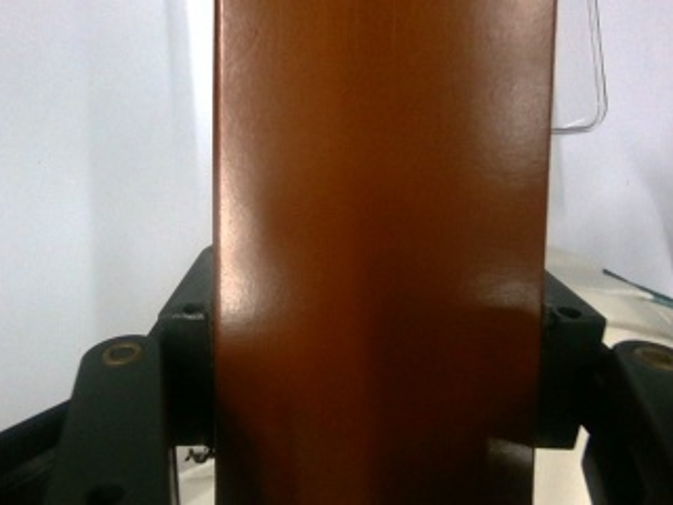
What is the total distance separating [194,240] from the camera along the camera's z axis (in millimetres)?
245

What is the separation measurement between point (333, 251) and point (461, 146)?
0.025m

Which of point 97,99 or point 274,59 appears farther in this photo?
point 97,99

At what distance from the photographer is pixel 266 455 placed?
7.4cm

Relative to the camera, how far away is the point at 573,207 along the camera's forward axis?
0.279 metres

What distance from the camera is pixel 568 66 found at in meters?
0.279

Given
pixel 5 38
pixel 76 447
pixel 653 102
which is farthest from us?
pixel 653 102

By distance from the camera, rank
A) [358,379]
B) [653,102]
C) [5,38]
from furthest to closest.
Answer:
[653,102] → [5,38] → [358,379]

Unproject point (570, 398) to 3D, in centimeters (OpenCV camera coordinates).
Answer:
(3.9, 2.4, 7.8)

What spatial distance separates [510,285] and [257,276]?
0.039 metres

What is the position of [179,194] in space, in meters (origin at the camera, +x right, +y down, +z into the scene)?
(-0.085, -0.032, 0.245)

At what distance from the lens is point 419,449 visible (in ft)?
0.243

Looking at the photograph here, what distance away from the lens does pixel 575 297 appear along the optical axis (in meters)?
0.085

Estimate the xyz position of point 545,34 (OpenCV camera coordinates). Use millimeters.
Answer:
(31, -32, 68)

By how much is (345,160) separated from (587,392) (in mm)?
55

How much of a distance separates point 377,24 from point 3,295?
249 mm

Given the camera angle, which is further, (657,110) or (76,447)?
(657,110)

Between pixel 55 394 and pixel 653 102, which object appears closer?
pixel 55 394

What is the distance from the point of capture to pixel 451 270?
7.1 centimetres

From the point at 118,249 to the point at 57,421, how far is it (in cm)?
19.1

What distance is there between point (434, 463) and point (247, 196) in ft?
0.171

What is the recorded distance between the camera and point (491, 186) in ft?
0.231

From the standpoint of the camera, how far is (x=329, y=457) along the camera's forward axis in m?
0.074
